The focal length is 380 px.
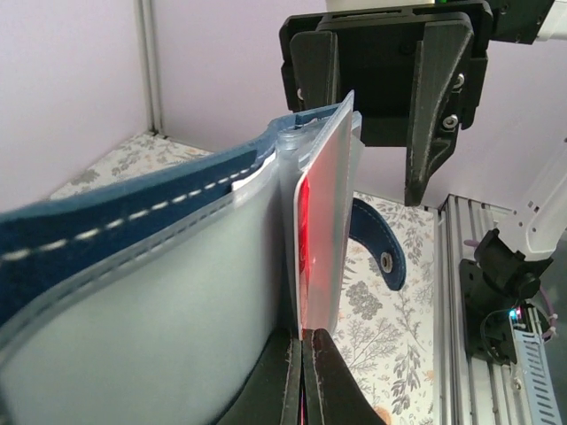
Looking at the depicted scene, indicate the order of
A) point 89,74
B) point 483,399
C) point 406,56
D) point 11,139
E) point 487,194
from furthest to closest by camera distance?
point 487,194 > point 89,74 > point 11,139 > point 483,399 > point 406,56

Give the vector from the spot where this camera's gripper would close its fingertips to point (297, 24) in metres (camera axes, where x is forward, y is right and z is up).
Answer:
(0.098, 0.002, 0.129)

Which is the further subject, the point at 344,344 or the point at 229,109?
the point at 229,109

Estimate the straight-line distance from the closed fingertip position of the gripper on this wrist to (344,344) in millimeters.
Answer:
476

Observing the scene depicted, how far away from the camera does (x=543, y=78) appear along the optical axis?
668mm

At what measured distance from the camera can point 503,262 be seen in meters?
0.516

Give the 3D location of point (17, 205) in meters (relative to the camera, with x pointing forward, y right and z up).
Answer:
(0.653, -0.447, 0.011)

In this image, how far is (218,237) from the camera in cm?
7.3

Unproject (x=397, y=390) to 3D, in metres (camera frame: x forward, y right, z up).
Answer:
(0.495, 0.149, -0.232)

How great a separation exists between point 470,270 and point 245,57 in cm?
61.1

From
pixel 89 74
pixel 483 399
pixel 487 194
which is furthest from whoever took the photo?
pixel 487 194

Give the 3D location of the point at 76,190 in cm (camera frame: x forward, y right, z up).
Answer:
(72.9, -38.8, 4.1)

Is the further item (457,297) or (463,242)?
(463,242)

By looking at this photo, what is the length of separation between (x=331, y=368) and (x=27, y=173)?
740 millimetres

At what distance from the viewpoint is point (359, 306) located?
23.32 inches

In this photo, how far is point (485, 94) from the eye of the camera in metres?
0.712

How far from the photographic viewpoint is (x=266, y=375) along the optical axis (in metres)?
0.069

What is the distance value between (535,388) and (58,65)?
34.81 inches

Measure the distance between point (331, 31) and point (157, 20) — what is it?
0.773m

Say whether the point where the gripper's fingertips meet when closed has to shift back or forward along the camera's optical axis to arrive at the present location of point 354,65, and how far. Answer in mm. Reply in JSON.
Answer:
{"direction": "forward", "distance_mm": 93}

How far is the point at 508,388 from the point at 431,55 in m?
0.525

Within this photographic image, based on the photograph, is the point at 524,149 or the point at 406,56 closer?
the point at 406,56

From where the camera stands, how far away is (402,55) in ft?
0.586

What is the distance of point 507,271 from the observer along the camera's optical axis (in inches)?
20.21

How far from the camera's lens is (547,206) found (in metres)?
0.459

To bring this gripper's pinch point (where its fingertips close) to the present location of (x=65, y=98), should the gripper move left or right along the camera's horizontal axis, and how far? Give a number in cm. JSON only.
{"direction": "left", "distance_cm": 39.1}

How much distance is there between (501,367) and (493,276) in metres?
0.130
